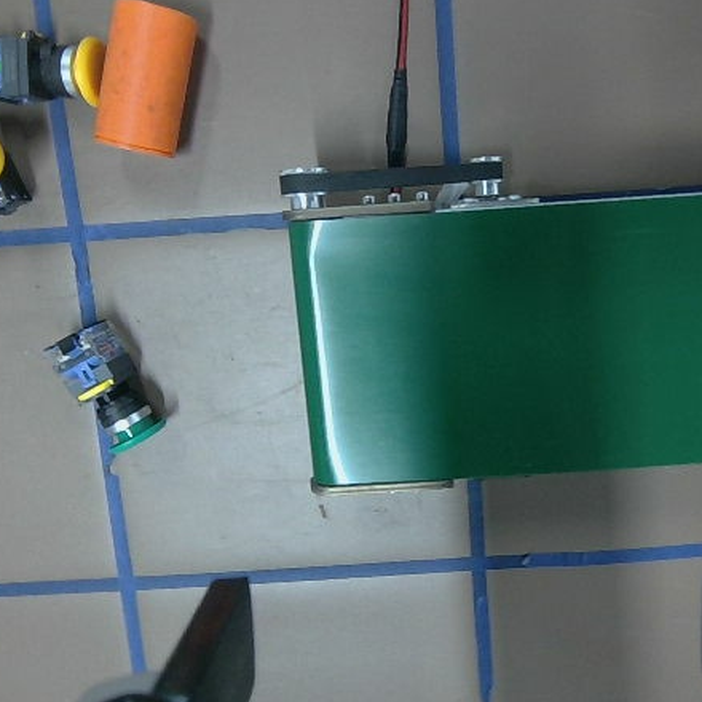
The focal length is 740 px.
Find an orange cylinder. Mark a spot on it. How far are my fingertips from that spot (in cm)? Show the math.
Where the fingertips would meet: at (471, 590), depth ≈ 16.0 cm
Orange cylinder: at (149, 55), depth ≈ 41.2 cm
Forward = object depth - fingertip depth = 41.2 - 16.0 = 25.2 cm
Right of the fingertips ≈ -16.0 cm
Down from the fingertips ≈ -20.8 cm
Distance = sqrt(forward^2 + right^2 + down^2) = sqrt(25.2^2 + (-16.0)^2 + (-20.8)^2) = 36.4 cm
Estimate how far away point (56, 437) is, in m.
0.488
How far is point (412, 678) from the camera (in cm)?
51.6
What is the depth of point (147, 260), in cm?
46.9
